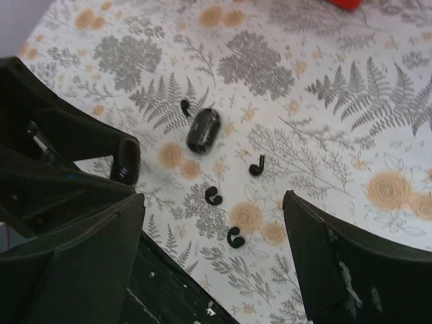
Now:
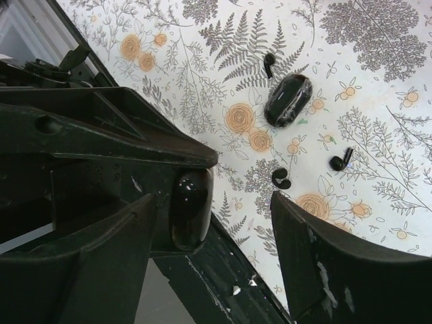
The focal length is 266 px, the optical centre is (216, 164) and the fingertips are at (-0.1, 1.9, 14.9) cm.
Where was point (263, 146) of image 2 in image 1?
[193, 173]
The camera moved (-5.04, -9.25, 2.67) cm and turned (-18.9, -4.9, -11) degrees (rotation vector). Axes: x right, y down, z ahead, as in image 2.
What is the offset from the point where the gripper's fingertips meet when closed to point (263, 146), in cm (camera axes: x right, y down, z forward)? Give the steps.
Match in image 1: (193, 173)
Lens distortion: small
Without the rotation = (193, 173) rotated by (18.9, 4.9, 11) degrees = (223, 81)
Parallax in y = 81 - 146 = -65 px
Pixels from centre = 81 - 164 = -83 px
Depth = (focal length × move down - pixels from centre × move ahead) / parallax = (266 × (-9.25) - (-83) × 2.67) / (-65) = (-2460.5 - (-221.61)) / (-65) = -2238.89 / (-65) = 34.4 cm
Right of the camera = (x - centre x) × depth / focal length = (263 - 216) × 34.4 / 266 = 6.1 cm
Down from the camera = (y - centre y) × depth / focal length = (146 - 164) × 34.4 / 266 = -2.3 cm
Offset = (right, down, depth) - fingertips = (6.1, -2.3, 34.4) - (-0.1, 1.9, 14.9) = (6.2, -4.2, 19.5) cm
If I closed now, would that point be between the fingertips? no
